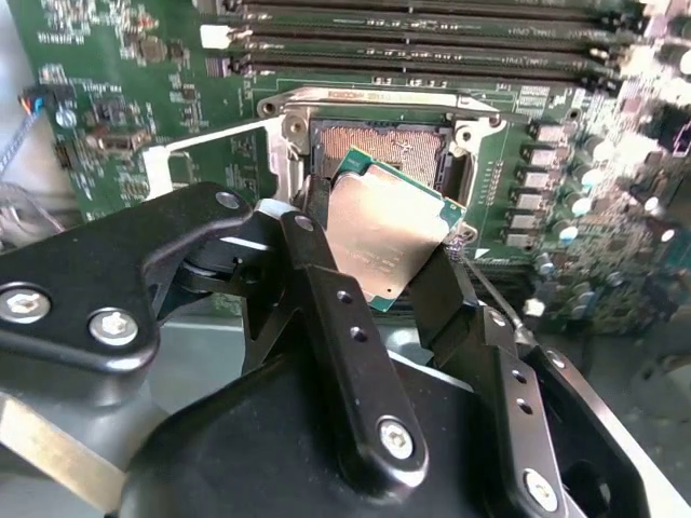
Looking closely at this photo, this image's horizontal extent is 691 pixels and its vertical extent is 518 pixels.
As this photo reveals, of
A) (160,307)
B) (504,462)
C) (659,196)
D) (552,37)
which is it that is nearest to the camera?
(504,462)

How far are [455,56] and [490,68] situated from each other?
0.58 inches

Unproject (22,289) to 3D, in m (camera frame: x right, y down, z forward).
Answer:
(-0.044, 0.005, 0.058)

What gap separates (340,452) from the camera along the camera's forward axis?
0.061 meters

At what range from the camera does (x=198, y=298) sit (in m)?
0.101

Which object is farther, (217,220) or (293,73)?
(293,73)

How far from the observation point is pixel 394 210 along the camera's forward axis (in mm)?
145

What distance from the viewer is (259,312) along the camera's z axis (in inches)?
4.26

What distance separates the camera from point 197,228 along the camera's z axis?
8.9 centimetres

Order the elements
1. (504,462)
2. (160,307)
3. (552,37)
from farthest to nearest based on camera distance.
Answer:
(552,37) > (160,307) > (504,462)

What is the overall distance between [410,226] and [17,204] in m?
0.210

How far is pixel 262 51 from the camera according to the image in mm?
161

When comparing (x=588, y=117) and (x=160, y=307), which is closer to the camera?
(x=160, y=307)

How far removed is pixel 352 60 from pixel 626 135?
119mm

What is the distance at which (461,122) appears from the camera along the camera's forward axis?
172 mm

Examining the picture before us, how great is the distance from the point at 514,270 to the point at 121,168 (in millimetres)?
197

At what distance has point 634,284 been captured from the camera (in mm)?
223

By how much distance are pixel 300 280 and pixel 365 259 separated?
6.6 cm

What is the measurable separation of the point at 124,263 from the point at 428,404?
0.196ft

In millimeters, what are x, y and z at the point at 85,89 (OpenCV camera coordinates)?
(-107, -69, 174)

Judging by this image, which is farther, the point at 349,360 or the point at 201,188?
the point at 201,188

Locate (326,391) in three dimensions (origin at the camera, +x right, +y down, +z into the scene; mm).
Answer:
(-3, 22, 69)

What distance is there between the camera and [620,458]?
0.288 feet
